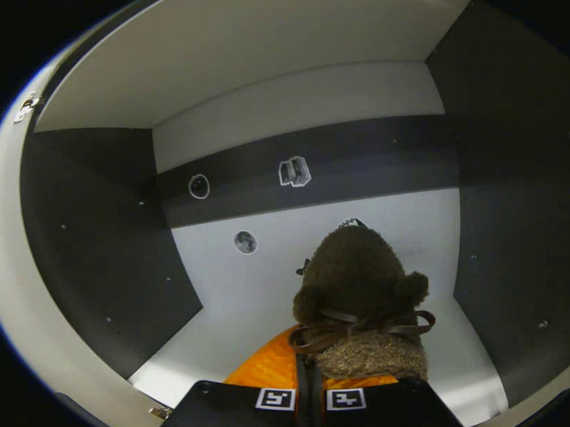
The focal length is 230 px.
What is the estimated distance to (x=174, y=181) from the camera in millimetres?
372

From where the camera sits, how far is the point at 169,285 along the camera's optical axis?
356mm

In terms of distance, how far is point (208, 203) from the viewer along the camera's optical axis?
14.11 inches

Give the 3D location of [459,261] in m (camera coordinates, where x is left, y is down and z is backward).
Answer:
(-0.257, 0.076, -0.253)

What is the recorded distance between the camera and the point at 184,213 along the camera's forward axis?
1.240 ft

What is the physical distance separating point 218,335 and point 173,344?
8.8 centimetres

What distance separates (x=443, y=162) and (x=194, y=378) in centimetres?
47.9

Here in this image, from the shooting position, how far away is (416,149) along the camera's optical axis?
25.2 cm

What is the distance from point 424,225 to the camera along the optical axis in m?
0.27

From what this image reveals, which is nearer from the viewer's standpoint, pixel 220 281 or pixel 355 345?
pixel 355 345

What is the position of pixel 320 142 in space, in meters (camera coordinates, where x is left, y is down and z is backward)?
(-0.046, -0.111, -0.291)

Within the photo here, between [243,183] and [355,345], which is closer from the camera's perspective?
[355,345]

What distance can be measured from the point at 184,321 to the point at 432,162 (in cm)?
51.7

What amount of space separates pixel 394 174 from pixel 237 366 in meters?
0.36

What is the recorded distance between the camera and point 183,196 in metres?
0.37

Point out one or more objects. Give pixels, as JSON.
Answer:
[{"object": "brown fuzzy shoe", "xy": [360, 290]}]

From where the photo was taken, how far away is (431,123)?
0.23 metres

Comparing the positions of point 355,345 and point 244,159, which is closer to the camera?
point 355,345
